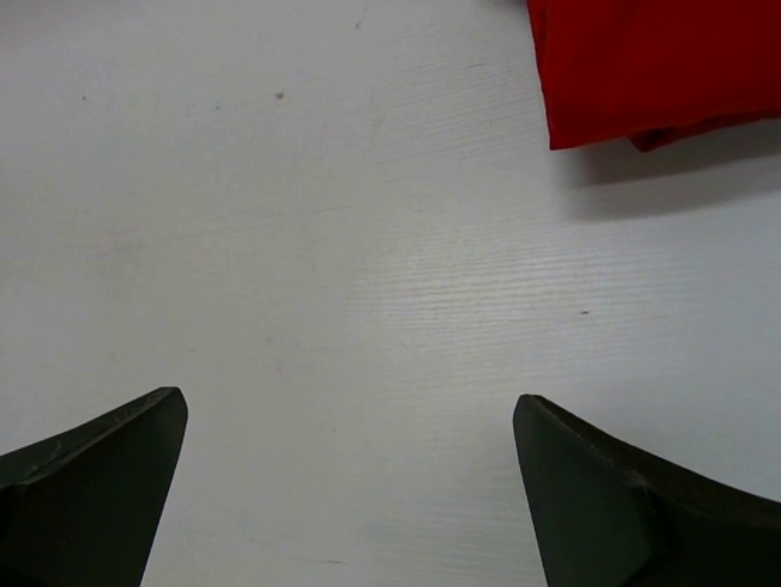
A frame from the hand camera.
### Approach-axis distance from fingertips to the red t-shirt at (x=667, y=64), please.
Roughly 5.9in ahead of the tips.

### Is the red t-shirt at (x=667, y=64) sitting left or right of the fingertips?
Looks like right.

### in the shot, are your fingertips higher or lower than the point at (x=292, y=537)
In the shot, the fingertips appear higher than the point at (x=292, y=537).

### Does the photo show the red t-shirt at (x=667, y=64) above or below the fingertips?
The red t-shirt at (x=667, y=64) appears above the fingertips in the photo.

